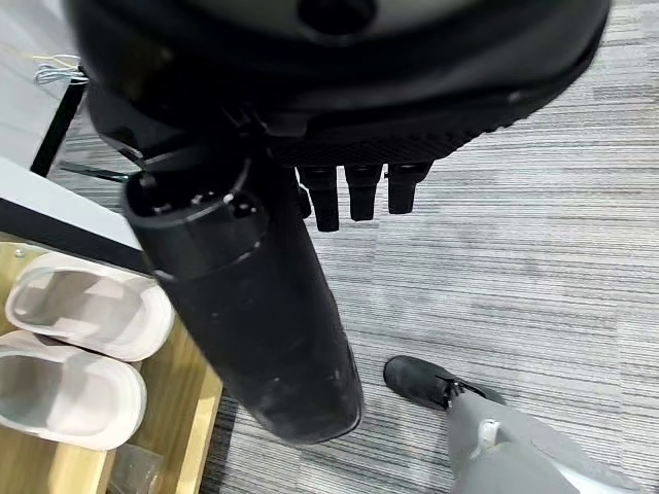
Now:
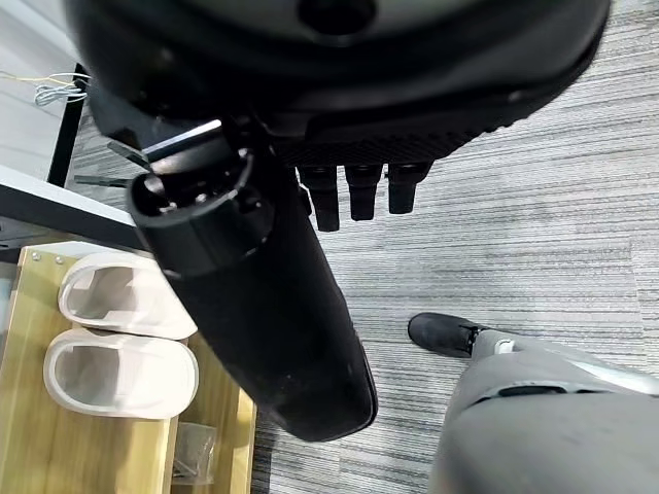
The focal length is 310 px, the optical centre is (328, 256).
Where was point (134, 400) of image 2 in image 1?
[70, 424]
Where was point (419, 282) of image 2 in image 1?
[401, 322]
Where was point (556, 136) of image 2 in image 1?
[554, 195]
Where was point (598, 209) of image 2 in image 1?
[588, 274]
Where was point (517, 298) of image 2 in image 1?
[498, 354]
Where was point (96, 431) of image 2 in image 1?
[23, 452]
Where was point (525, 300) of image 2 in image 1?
[506, 356]
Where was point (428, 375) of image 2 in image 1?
[398, 423]
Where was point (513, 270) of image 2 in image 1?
[497, 323]
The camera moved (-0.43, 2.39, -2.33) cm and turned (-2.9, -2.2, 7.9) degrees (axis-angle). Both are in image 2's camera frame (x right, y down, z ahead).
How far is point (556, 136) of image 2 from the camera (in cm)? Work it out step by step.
In image 1: (554, 195)
Lens distortion: small
Without the rotation = (554, 195) rotated by (2.9, 2.2, -7.9) degrees = (564, 144)
Shift in x = 564 − 556 = 8 px, too small to triangulate
Estimated depth ≈ 59.1 cm
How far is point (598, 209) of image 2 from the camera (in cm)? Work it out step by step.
In image 1: (588, 274)
Lens distortion: small
Without the rotation = (588, 274) rotated by (2.9, 2.2, -7.9) degrees = (608, 221)
Shift in y = 221 − 209 = 12 px
Pixels from centre = 221 − 256 = -35 px
Depth = (focal length × move down − pixels from centre × move ahead) / shift = (310 × 2.39 − (-35) × (-2.33)) / 12 = (740.9 − 81.55) / 12 = 659.35 / 12 = 54.9 cm
